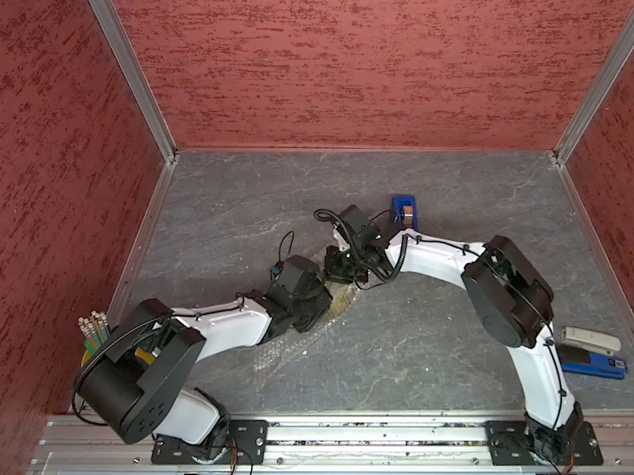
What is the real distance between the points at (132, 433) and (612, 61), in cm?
118.9
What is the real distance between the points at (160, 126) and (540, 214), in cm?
107.9
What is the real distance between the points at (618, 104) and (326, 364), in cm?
94.2
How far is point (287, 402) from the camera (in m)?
0.802
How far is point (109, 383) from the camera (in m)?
0.444
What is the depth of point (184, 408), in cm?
55.5
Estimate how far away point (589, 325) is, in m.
0.905
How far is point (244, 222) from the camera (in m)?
1.069
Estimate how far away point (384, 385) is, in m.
0.823
